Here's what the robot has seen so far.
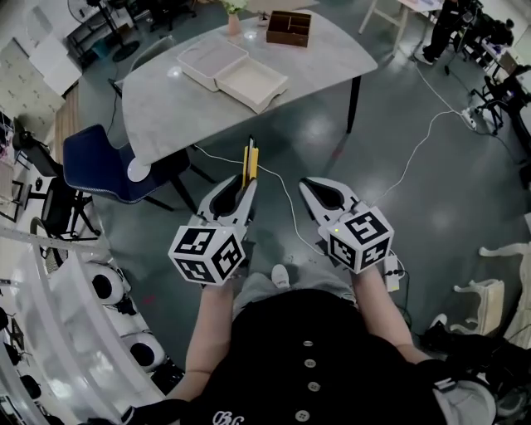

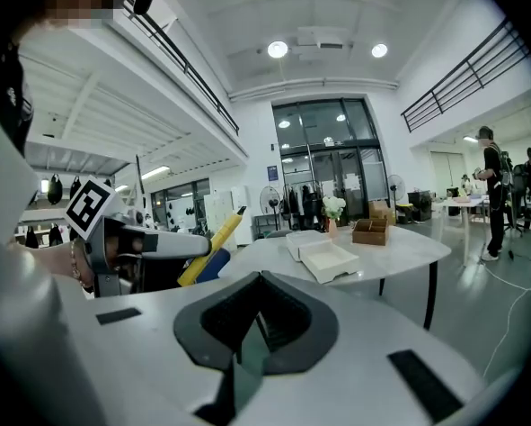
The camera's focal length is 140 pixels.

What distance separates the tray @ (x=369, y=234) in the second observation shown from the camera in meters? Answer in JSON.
{"answer_m": 0.66}

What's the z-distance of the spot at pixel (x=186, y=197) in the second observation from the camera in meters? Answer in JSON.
{"answer_m": 4.37}

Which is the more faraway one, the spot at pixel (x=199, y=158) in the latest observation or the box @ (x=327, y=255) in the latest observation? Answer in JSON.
{"answer": "spot at pixel (x=199, y=158) in the latest observation"}

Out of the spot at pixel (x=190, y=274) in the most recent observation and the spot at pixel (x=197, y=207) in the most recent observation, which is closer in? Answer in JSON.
{"answer": "spot at pixel (x=190, y=274) in the most recent observation"}

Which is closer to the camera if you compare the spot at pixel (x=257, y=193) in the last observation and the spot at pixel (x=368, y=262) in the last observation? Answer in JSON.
{"answer": "spot at pixel (x=368, y=262) in the last observation"}

